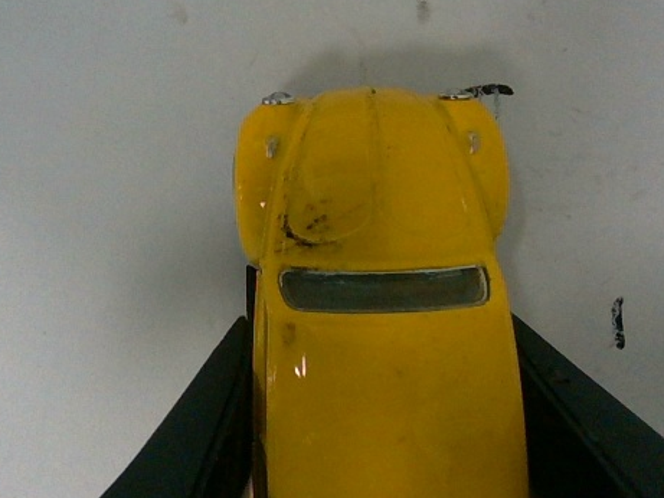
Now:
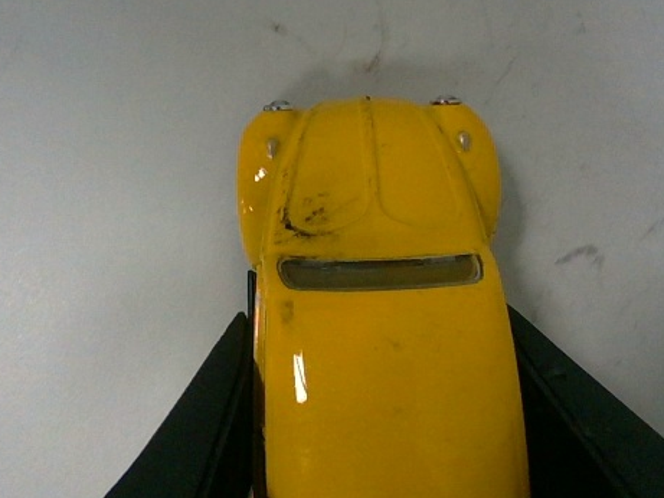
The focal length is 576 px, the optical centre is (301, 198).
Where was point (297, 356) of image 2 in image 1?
moved
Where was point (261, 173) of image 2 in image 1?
moved
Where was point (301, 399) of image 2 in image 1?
moved
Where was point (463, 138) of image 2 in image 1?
moved
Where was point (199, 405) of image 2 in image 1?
on the gripper
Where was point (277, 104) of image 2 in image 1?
moved
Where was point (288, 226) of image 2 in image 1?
moved
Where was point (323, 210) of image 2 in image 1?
moved
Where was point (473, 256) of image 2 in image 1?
moved
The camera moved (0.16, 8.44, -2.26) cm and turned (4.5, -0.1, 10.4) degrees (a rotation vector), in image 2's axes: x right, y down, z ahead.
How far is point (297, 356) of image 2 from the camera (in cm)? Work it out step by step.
Same point in image 1: it moved, so can't triangulate
Estimated depth ≈ 7.9 cm
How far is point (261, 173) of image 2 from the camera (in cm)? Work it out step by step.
Same point in image 1: it moved, so can't triangulate
Estimated depth ≈ 9.9 cm
